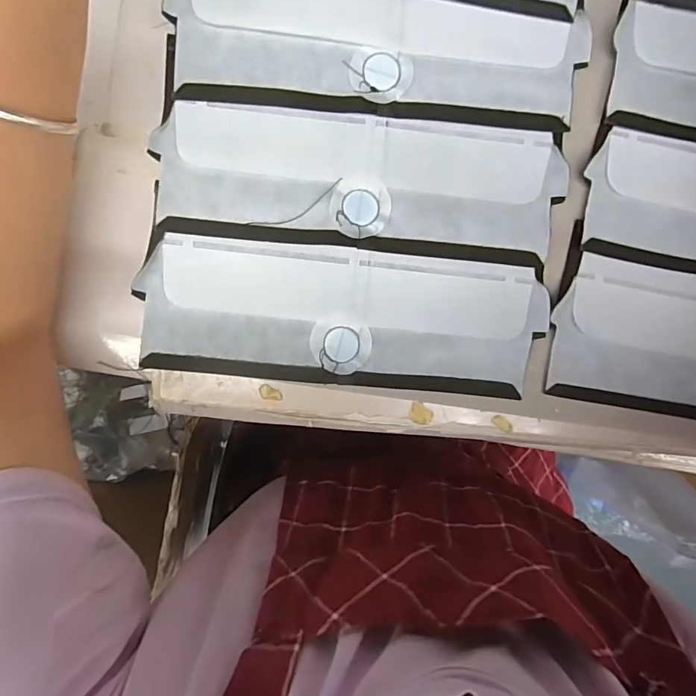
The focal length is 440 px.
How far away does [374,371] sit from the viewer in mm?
269

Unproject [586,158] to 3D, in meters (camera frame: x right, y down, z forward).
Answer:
(0.146, -0.117, 0.263)

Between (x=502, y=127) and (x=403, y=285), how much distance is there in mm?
113

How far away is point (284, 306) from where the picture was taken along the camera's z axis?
0.261 m

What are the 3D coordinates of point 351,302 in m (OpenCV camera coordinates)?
(0.002, -0.029, 0.264)

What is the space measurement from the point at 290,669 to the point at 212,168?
0.821 ft

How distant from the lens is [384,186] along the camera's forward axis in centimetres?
25.3

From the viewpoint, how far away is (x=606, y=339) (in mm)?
282

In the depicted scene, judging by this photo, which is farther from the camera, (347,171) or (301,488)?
(301,488)

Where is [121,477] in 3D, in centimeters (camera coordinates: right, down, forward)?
(-27.7, 15.6, 54.1)

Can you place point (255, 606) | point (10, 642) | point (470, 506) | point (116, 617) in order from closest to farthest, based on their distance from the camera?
point (10, 642), point (116, 617), point (255, 606), point (470, 506)

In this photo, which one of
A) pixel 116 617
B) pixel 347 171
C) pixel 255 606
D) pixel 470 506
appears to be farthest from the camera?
pixel 470 506

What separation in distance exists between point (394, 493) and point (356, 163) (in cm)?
21.5

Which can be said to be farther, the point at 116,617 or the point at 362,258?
the point at 362,258

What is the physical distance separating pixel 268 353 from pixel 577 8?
276 millimetres

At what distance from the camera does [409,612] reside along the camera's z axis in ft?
0.697

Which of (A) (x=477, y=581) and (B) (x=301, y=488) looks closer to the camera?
(A) (x=477, y=581)

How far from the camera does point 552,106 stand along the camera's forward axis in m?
0.255

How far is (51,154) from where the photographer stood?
21.5 cm

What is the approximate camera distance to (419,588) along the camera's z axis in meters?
0.223

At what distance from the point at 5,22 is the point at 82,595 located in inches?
9.79

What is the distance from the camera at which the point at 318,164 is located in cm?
24.8

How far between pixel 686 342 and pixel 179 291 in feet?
1.042
